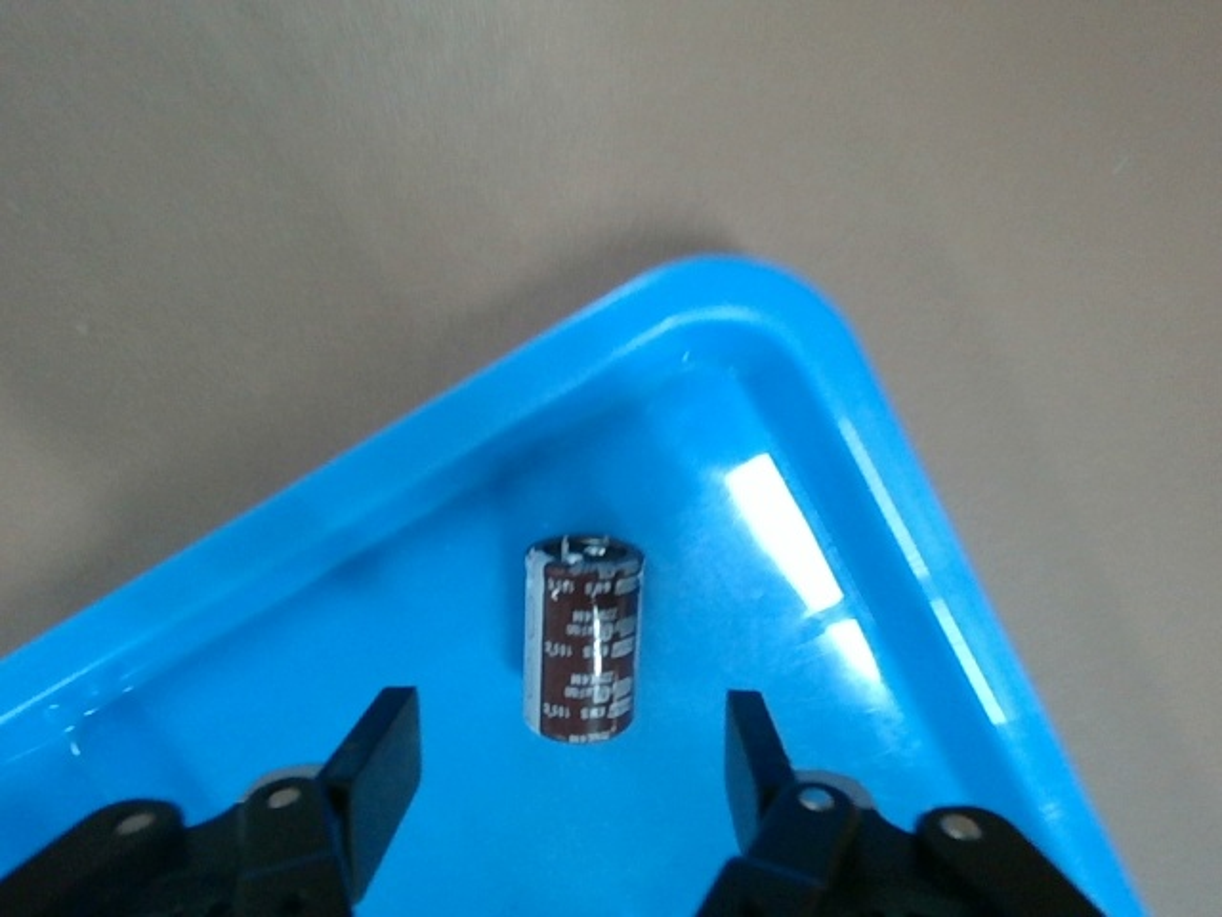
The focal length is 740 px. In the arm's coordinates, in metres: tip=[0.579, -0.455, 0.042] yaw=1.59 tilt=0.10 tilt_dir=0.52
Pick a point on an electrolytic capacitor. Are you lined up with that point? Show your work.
Electrolytic capacitor: at (587, 635)
Spot straight below the gripper: (571, 703)
Offset right in the picture ≈ 0.004 m
Offset up in the picture ≈ 0.018 m
Picture right, in the arm's axes = (cos(yaw), sin(yaw)) = (cos(1.59), sin(1.59)) = (-0.019, 1.000)
Picture up, in the arm's axes = (-sin(yaw), cos(yaw)) = (-1.000, -0.019)
Move = offset right × picture right + offset up × picture up = 0.004 × (-0.019, 1.000) + 0.018 × (-1.000, -0.019) = (-0.018, 0.004) m
Target = tip + move = (0.579, -0.455) + (-0.018, 0.004) = (0.561, -0.451) m
Length of the move = √((-0.018)² + 0.004²) = 0.018 m
Lined up (within 0.02 m)? 0.018 < 0.02, so yes
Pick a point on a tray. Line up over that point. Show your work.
Tray: at (917, 572)
Spot straight below the gripper: (571, 703)
Offset right in the picture ≈ 0.084 m
Offset up in the picture ≈ 0.032 m
Picture right, in the arm's axes = (cos(yaw), sin(yaw)) = (cos(1.59), sin(1.59)) = (-0.019, 1.000)
Picture up, in the arm's axes = (-sin(yaw), cos(yaw)) = (-1.000, -0.019)
Move = offset right × picture right + offset up × picture up = 0.084 × (-0.019, 1.000) + 0.032 × (-1.000, -0.019) = (-0.034, 0.083) m
Target = tip + move = (0.579, -0.455) + (-0.034, 0.083) = (0.545, -0.372) m
Length of the move = √((-0.034)² + 0.083²) = 0.090 m
Lined up to begin with (within 0.02 m)? 0.090 ≥ 0.02, so no
